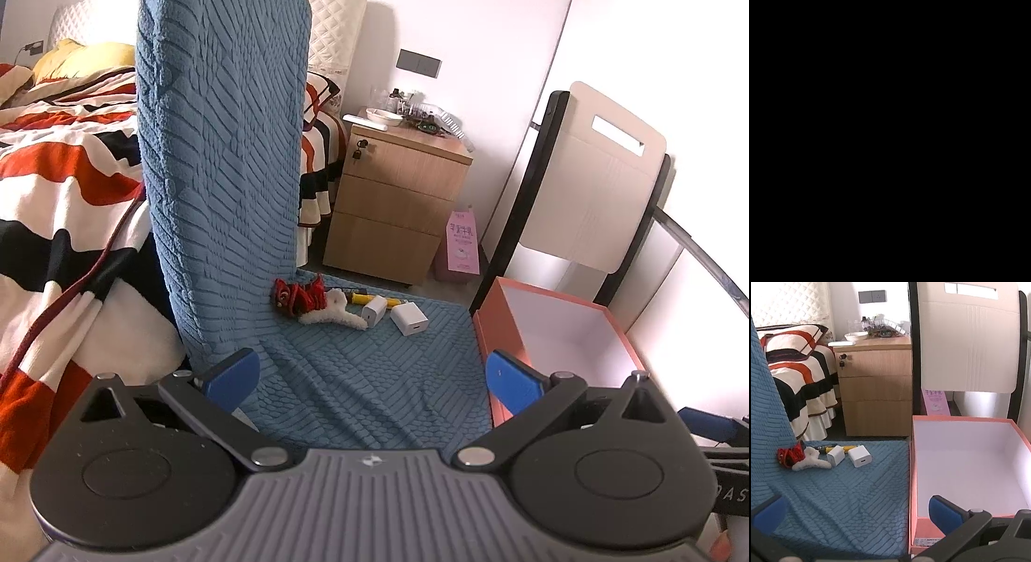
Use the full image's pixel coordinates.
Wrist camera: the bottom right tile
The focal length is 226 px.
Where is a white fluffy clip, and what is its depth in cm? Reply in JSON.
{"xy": [809, 461], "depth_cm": 62.3}
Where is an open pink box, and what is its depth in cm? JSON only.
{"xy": [975, 468], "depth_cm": 56.1}
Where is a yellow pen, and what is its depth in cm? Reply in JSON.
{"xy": [846, 447], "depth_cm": 67.4}
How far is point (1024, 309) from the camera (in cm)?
39.8
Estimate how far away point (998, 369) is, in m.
0.509
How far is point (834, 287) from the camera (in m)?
1.226
